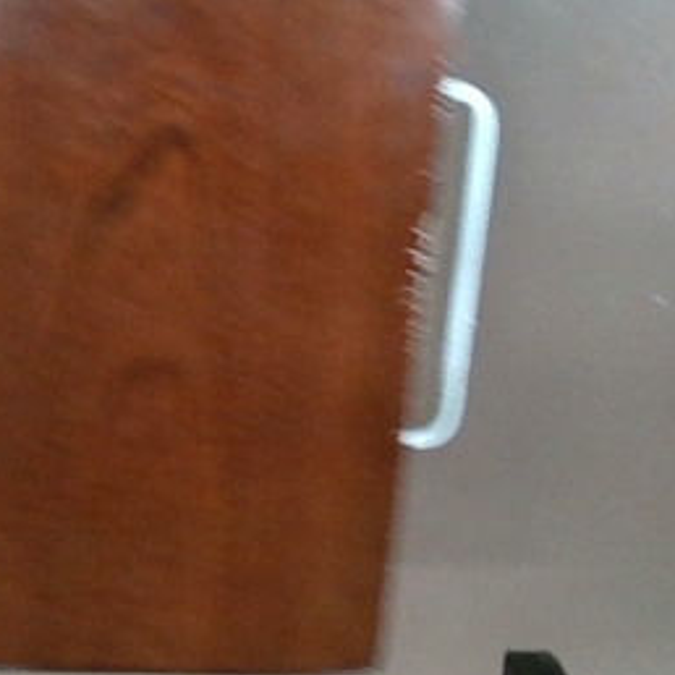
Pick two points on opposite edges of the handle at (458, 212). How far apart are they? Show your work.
True size ≈ 22.4 cm
Opposite edges: (431, 445), (473, 84)
Size in the image = sqrt((473 - 431)^2 + (445 - 84)^2) = 363 px
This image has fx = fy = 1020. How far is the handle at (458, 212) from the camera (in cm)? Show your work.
Distance = focal length * true size / size in the image = 1020 * 22.4 / 363 = 62.9 cm
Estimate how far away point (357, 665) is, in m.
0.443
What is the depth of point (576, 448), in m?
0.655
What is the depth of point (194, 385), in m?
0.401
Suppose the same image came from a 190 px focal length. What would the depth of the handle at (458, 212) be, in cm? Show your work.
Distance = focal length * true size / size in the image = 190 * 22.4 / 363 = 11.7 cm
